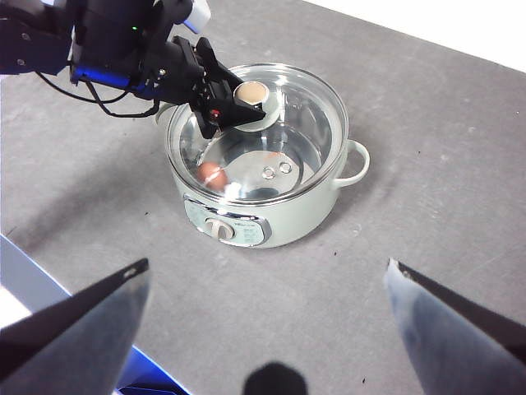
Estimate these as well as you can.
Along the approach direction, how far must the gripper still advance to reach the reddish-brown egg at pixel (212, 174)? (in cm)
40.6 centimeters or so.
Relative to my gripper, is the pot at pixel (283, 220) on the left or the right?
Right, that's it.
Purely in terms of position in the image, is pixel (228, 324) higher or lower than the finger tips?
In the image, pixel (228, 324) appears lower than the finger tips.
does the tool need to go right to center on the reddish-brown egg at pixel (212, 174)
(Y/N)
N
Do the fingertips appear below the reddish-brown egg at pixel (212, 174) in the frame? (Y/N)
Y.
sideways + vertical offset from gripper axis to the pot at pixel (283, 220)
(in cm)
Aligning the claw with the pot at pixel (283, 220) in the tool frame takes 1.9 centimeters to the right and 12.4 centimeters down.
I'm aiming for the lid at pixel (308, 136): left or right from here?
Right, that's it.
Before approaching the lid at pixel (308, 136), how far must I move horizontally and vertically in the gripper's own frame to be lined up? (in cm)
To line the gripper up with the lid at pixel (308, 136) in its own frame, it should move 6.0 centimeters to the right and 4.5 centimeters down.
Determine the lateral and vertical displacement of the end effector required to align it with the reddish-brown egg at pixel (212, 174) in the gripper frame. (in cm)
It's 8.3 centimeters to the left and 9.6 centimeters down in the gripper's frame.
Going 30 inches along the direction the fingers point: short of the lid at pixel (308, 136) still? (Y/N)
N
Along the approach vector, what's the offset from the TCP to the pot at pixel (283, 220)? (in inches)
Roughly 12.0 inches ahead of the tips.
